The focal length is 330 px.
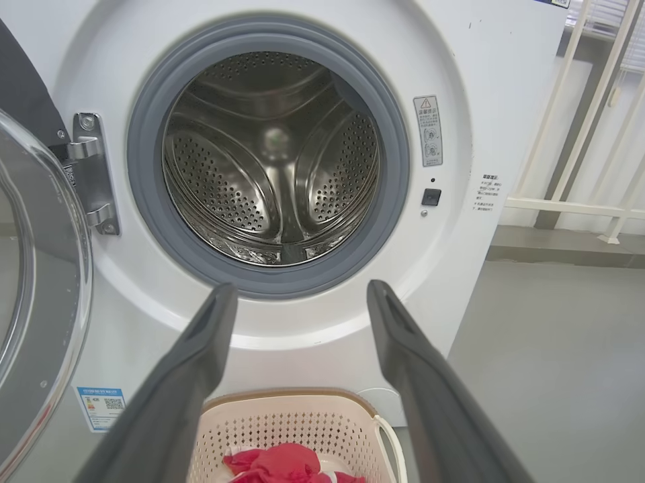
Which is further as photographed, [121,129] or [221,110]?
[221,110]

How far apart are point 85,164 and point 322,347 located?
39.1 centimetres

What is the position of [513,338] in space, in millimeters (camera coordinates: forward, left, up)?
(958, -565, -288)

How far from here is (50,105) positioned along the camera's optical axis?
294 mm

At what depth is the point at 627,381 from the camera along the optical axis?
0.836 metres

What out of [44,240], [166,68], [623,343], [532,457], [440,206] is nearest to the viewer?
[44,240]

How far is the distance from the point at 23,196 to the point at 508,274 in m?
1.487

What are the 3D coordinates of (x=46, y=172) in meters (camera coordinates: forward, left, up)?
(0.217, 0.190, 0.048)

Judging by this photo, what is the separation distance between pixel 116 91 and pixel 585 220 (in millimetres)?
2094

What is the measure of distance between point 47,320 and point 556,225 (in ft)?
6.914

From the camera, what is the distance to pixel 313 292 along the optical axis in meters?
0.480

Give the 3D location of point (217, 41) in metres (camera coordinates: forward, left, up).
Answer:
(0.341, 0.108, 0.207)

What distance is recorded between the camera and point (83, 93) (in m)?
0.342

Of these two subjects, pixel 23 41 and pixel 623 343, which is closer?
pixel 23 41

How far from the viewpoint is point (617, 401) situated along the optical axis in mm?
768

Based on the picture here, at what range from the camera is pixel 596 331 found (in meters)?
1.032

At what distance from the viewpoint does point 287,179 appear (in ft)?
2.529

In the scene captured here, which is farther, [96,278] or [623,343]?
[623,343]

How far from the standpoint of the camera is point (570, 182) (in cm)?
165.0

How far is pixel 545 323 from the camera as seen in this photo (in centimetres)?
104.9

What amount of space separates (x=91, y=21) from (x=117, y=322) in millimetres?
357

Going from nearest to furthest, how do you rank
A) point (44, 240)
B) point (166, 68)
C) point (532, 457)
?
point (44, 240)
point (166, 68)
point (532, 457)

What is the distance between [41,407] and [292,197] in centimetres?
62.8
